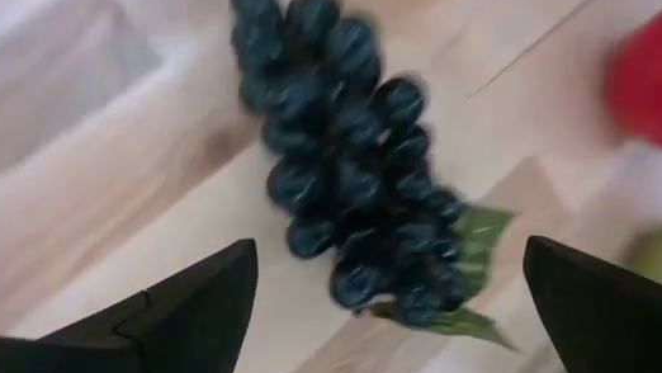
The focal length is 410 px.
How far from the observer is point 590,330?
0.254 ft

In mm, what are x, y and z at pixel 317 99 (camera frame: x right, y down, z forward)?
(-4, -29, 136)

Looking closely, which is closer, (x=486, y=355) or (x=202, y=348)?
(x=202, y=348)

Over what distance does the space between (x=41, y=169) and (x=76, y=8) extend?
59 mm

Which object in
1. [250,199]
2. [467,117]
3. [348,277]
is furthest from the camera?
[467,117]

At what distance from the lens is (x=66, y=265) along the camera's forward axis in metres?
0.156

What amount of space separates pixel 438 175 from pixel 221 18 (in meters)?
0.115

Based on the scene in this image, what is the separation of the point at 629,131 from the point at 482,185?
91mm

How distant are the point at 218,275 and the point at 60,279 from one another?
10.5 cm

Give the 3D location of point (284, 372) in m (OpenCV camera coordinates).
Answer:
(-0.020, 0.081, 0.179)

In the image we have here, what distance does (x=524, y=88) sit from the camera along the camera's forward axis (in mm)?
201

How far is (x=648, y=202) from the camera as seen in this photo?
228 mm

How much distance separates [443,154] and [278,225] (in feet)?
0.273

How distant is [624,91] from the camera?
19.6 centimetres

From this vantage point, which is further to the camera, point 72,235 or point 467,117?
point 467,117

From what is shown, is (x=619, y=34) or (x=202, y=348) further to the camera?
(x=619, y=34)

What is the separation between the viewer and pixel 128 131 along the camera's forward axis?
0.518 ft

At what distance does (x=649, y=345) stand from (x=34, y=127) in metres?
0.185

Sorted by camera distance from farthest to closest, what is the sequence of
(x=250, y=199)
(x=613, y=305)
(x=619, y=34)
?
(x=619, y=34), (x=250, y=199), (x=613, y=305)

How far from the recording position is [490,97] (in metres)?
0.196

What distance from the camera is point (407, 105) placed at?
146 mm

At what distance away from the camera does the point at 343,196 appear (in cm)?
14.3

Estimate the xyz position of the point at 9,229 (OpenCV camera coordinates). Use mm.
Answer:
(-113, 15, 150)
